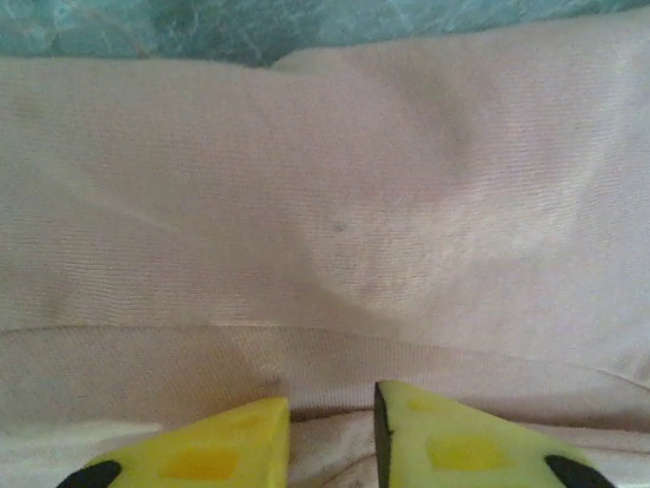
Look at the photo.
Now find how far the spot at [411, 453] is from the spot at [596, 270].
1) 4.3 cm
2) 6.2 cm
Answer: 2
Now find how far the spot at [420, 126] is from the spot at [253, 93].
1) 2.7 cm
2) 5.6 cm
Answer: 1
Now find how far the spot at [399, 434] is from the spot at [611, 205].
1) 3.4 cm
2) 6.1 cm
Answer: 2
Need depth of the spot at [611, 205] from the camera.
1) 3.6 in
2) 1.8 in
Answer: 1
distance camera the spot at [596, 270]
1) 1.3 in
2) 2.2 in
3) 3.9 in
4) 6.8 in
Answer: 3
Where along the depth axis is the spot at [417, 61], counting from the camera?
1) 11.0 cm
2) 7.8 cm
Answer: 2
